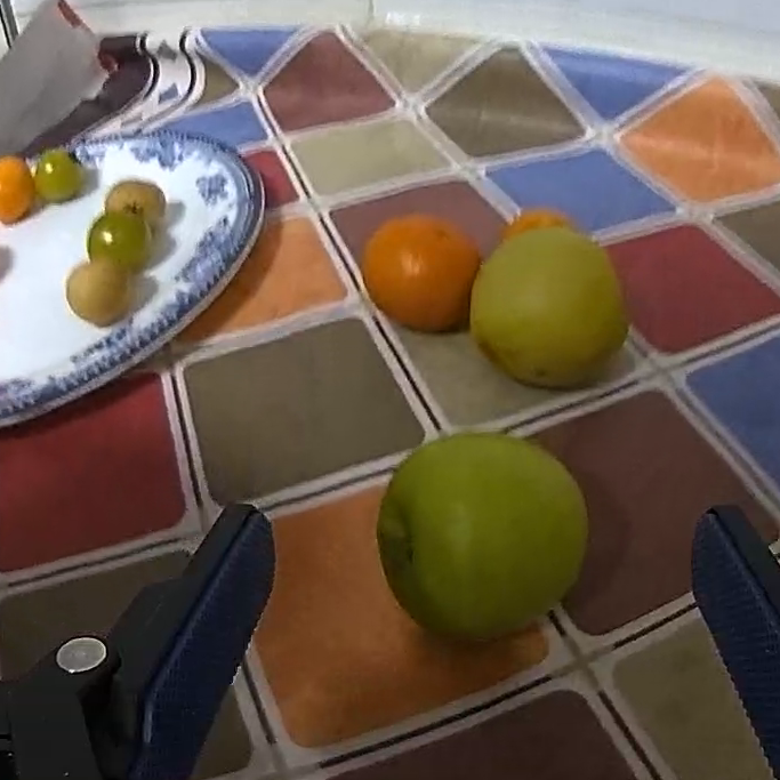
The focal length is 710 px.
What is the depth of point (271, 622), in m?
0.165
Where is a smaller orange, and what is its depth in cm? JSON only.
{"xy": [417, 258], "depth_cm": 23.2}
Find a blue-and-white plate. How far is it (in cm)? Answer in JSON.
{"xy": [5, 355], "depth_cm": 23.3}
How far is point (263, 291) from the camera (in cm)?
26.6
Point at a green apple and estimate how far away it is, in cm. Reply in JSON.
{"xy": [481, 521], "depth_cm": 14.4}
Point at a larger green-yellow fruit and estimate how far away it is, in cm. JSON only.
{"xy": [551, 320], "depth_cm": 20.4}
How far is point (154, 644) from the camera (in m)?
0.073
